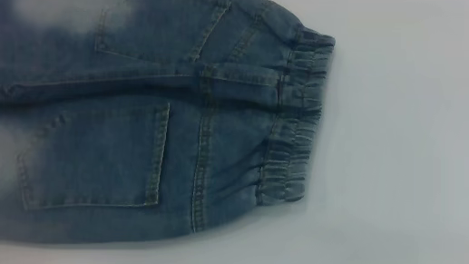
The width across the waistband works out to 3.6 cm.
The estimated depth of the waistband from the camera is 49.9 cm.
